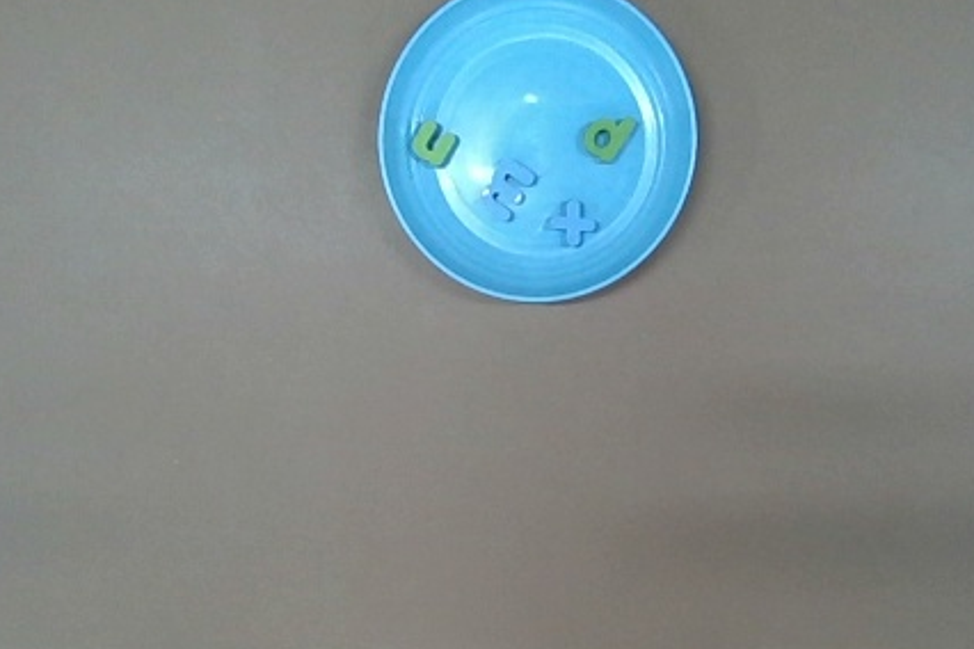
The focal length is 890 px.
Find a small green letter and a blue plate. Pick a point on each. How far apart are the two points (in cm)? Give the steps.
Small green letter: pixel (607, 138), depth: about 56.7 cm
Blue plate: pixel (536, 110), depth: about 56.8 cm
Offset across the image: about 4.9 cm
Depth offset = 56.8 - 56.7 = 0.1 cm
Total distance = sqrt(offset across the image^2 + depth offset^2) = sqrt(4.9^2 + 0.1^2) = 4.9 cm
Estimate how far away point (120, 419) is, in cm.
61.4
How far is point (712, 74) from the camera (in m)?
0.565
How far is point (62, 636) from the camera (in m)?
0.641
